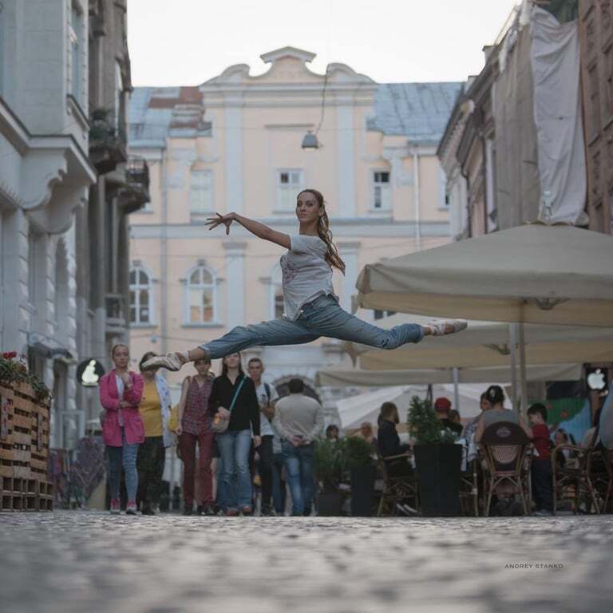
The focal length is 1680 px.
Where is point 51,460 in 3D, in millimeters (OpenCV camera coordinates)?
(-3792, 2297, 24953)

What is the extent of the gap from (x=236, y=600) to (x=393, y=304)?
11.2 m

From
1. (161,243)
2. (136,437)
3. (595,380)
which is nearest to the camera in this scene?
(136,437)

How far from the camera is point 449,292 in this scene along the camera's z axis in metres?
14.1

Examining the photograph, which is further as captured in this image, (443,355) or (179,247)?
(179,247)

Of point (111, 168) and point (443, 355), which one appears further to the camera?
point (111, 168)

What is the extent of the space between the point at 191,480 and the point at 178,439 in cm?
46

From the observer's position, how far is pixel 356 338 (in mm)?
11586

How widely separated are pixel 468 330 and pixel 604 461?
112 inches

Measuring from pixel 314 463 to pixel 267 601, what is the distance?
14.9 metres

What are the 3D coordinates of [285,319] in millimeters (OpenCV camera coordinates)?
(-148, 92, 11734)

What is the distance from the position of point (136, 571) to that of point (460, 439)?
1336 cm

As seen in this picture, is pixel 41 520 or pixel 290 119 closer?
pixel 41 520

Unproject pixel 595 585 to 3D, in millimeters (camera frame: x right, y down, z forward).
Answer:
(806, 779, 4688)

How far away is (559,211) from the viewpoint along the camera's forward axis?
112ft

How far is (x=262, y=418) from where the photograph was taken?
715 inches

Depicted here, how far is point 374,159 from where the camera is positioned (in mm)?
64375

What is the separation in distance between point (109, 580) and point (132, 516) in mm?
9593

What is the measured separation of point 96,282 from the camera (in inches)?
1608

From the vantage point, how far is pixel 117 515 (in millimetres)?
15352

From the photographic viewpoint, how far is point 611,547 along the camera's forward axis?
6688 mm

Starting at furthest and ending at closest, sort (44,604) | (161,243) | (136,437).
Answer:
(161,243) → (136,437) → (44,604)

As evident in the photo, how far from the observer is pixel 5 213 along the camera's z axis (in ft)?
92.9
